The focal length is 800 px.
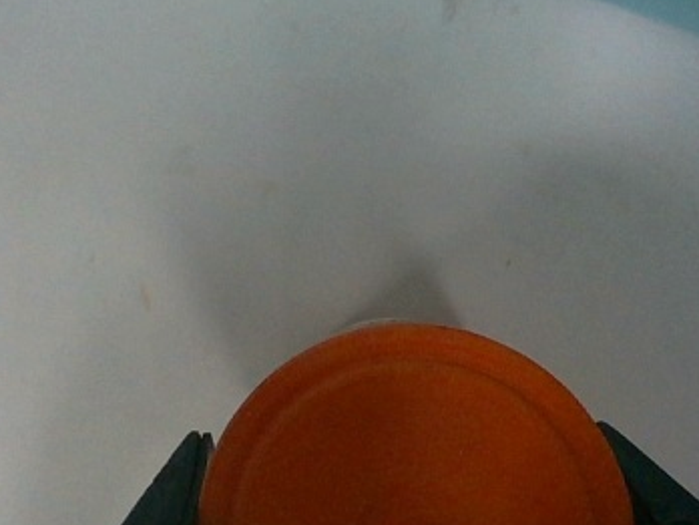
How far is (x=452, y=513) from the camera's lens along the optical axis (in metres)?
0.082

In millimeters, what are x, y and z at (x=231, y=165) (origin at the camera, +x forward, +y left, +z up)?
(164, 24, 20)

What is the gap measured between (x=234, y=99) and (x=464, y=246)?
5.6 cm

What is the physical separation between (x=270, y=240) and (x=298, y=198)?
0.010 metres

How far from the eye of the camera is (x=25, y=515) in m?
0.163

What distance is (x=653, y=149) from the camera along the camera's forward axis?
0.519 ft

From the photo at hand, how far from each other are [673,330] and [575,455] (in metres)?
0.085

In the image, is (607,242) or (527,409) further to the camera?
(607,242)

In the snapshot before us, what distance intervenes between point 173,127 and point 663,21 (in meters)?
0.099

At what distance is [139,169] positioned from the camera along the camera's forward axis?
0.542 ft

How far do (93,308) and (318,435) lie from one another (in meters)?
0.097

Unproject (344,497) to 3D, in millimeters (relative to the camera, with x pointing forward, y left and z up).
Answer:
(82, 1, -24)

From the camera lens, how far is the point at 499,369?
3.24 inches

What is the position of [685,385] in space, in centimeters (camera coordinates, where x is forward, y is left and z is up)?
(15.7, -6.4, -2.4)

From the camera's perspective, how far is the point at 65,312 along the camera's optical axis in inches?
6.48

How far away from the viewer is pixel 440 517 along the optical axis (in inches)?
3.22

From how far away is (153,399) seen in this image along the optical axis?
162 mm

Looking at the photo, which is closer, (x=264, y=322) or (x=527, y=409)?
(x=527, y=409)

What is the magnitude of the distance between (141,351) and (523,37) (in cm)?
10.0

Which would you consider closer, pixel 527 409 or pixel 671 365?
pixel 527 409

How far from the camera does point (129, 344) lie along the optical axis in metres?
0.163
